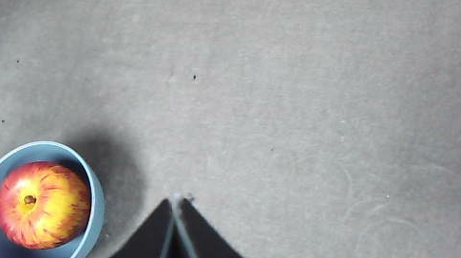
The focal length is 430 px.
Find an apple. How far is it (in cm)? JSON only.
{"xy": [43, 199], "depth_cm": 35.3}
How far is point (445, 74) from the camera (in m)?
0.342
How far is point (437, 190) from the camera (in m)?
0.319
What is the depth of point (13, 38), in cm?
51.4
